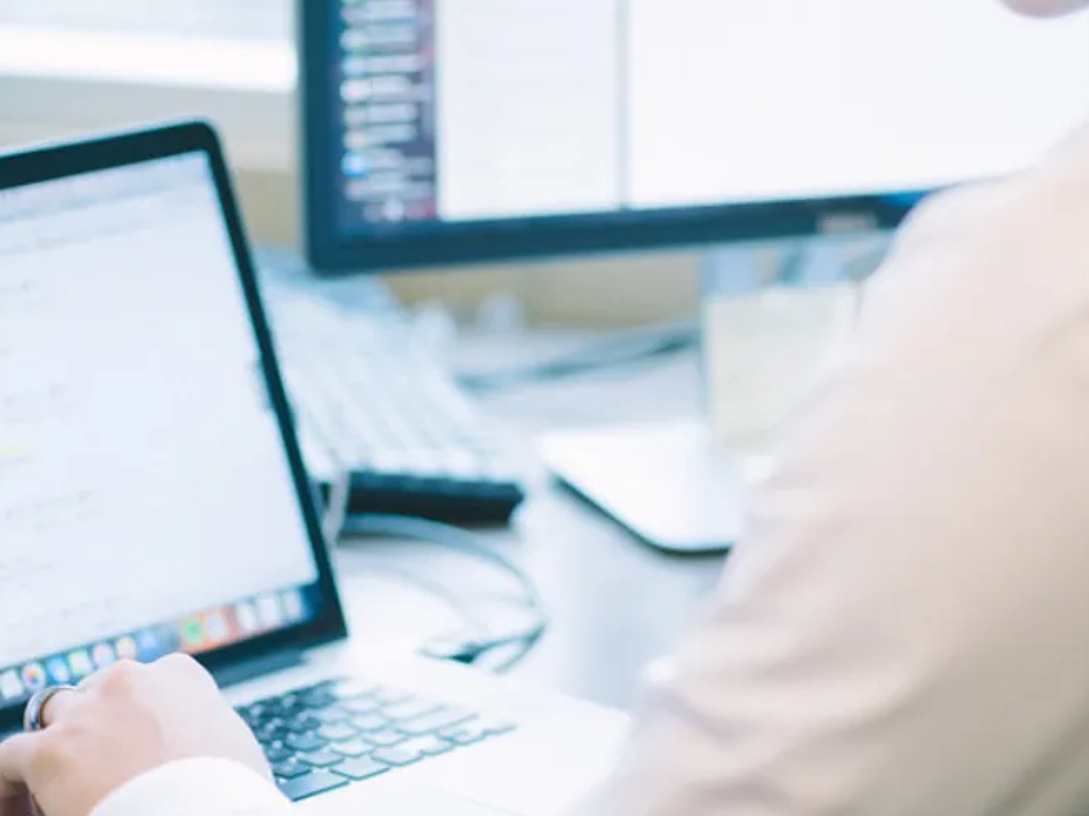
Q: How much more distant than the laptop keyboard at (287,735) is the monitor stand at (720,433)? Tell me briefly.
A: About 0.38m.
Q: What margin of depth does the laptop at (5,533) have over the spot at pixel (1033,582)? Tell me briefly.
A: About 0.33m further away.
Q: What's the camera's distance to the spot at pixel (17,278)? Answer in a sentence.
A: The spot at pixel (17,278) sits about 1.26m away.
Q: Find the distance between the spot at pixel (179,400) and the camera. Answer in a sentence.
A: The camera is 1.30m from the spot at pixel (179,400).
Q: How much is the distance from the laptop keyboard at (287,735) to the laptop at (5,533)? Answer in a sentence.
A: It's about 0.13m.
